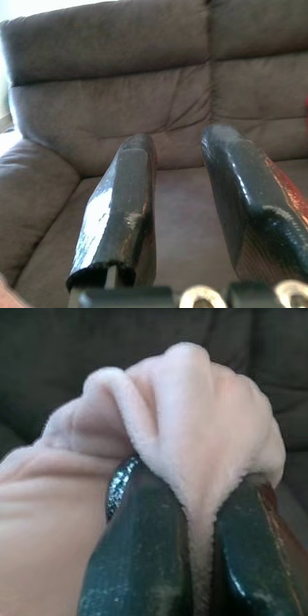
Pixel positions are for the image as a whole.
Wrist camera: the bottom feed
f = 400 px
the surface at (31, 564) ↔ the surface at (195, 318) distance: 788 mm.
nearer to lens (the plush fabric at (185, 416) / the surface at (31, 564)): The plush fabric at (185, 416).
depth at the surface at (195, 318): 813 mm.
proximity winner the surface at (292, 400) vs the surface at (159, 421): The surface at (159, 421).
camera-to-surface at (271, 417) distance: 96 mm.
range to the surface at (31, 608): 101 mm.
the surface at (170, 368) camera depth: 95 mm.
